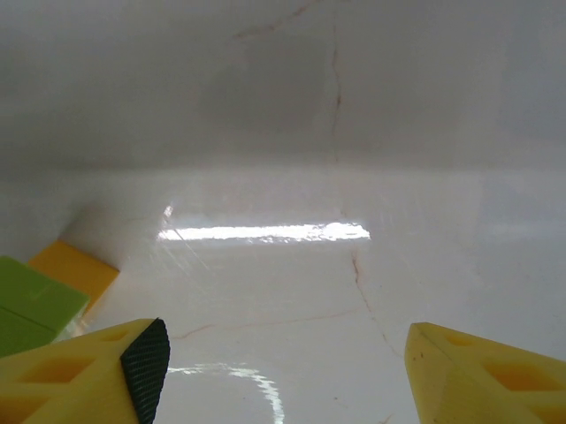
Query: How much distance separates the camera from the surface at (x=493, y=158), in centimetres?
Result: 14.3
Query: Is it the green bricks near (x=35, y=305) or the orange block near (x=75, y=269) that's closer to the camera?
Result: green bricks
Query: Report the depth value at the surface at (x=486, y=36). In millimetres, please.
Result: 126
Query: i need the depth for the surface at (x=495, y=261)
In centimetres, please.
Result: 16.1
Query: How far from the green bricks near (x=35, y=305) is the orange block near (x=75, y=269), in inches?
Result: 1.2
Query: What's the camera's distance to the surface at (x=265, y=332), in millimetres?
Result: 178
